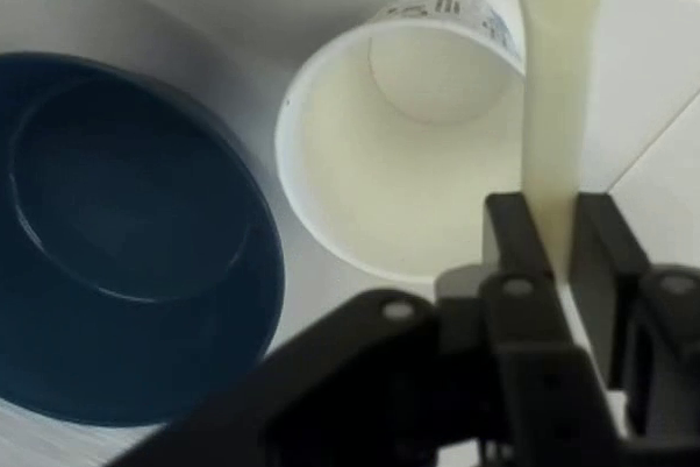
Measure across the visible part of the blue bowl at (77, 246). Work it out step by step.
Actual size: about 15.2 cm
Opposite edges: (23, 405), (123, 75)
Size in pixels = sqrt((123 - 23)^2 + (405 - 75)^2) = 345 px
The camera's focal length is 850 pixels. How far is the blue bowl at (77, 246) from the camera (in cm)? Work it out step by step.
Distance = focal length * actual size / size in pixels = 850 * 15.2 / 345 = 37.4 cm
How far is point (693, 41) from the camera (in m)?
0.35
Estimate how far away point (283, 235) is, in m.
0.41
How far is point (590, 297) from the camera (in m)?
0.15
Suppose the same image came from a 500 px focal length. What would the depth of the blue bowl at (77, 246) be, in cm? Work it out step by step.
Distance = focal length * actual size / size in pixels = 500 * 15.2 / 345 = 22.0 cm
